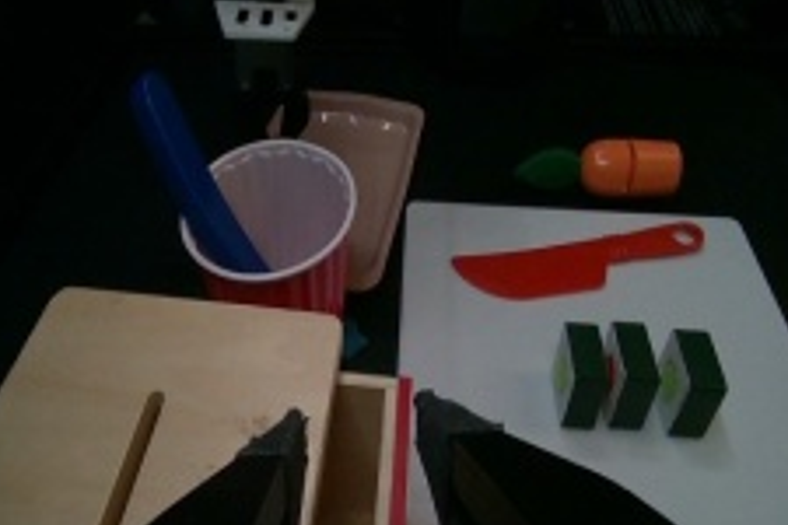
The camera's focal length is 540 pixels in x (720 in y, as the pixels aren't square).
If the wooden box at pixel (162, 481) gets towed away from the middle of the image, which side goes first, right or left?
left

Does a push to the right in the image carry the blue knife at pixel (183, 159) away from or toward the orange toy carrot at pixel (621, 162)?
toward

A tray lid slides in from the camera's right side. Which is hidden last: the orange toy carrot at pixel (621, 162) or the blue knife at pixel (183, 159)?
the blue knife

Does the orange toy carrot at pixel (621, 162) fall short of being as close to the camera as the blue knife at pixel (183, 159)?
yes

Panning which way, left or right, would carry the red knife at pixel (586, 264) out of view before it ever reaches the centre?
left

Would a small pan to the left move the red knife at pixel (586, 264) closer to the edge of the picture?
yes

